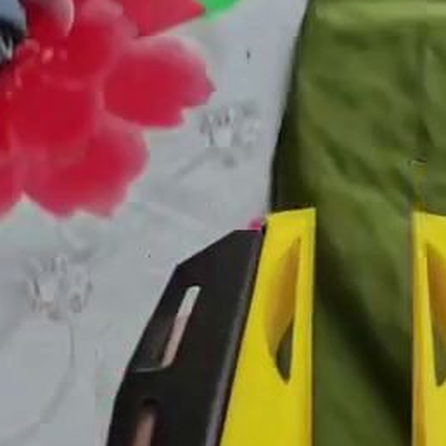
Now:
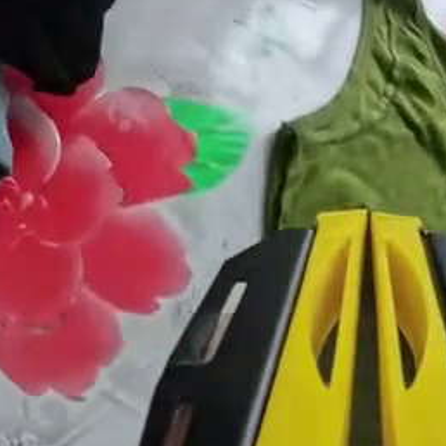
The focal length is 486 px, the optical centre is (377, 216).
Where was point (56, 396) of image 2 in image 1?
[86, 217]
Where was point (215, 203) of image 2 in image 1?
[233, 21]
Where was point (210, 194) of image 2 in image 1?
[226, 14]
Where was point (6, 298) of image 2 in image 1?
[35, 139]
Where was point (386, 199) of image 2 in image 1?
out of view
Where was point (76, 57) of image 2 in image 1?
out of view
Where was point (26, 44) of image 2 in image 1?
out of view
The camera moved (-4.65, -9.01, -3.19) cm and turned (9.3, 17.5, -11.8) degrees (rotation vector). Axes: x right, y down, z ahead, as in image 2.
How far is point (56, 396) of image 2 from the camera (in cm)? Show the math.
In image 1: (86, 217)
Lens distortion: too large to triangulate
Depth by eye ≈ 19.2 cm
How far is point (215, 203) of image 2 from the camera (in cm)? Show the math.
In image 1: (233, 21)
Lens distortion: too large to triangulate
Depth by eye ≈ 28.3 cm
